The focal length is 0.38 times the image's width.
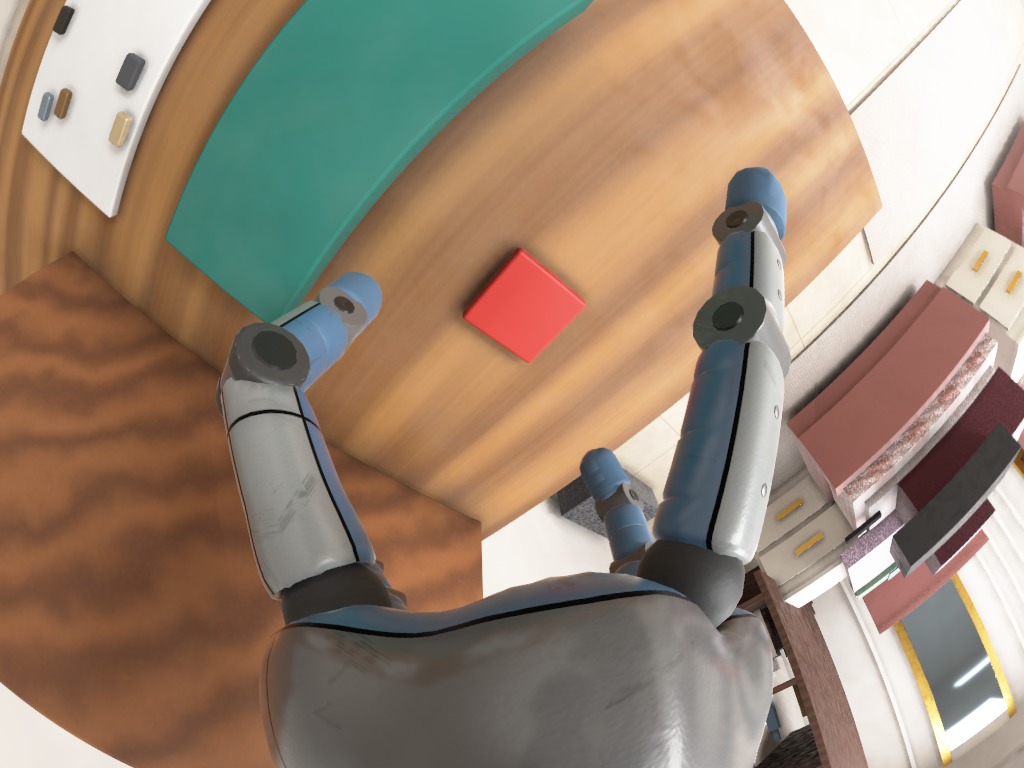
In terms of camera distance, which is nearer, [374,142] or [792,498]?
[374,142]

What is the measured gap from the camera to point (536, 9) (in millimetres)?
80

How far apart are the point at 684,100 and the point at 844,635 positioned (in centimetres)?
406.7

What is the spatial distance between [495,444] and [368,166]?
0.584 feet

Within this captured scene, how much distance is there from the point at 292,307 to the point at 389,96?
9.1 cm

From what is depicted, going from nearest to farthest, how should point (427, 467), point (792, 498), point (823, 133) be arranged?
point (823, 133) < point (427, 467) < point (792, 498)

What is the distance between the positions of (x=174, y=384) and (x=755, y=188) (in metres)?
0.271

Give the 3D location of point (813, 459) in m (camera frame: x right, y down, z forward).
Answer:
(1.113, 0.279, 1.104)

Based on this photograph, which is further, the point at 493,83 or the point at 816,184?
the point at 816,184

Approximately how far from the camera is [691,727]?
0.070 feet

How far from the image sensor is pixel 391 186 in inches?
5.91

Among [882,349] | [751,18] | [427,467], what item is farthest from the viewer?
[882,349]

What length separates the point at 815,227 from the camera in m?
0.165

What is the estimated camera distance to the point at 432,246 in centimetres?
16.8

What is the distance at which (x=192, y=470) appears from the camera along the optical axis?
0.147 metres

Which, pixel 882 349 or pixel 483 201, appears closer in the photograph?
pixel 483 201

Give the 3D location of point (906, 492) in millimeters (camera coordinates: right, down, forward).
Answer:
(1388, 382, 808)

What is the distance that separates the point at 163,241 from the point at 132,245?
3.1cm

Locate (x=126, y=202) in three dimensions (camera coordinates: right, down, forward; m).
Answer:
(-0.223, -0.105, 0.124)

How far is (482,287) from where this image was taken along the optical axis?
0.182m

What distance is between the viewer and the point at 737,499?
0.042 m

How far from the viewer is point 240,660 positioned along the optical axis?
0.350 ft

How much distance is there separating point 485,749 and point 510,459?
0.231 meters
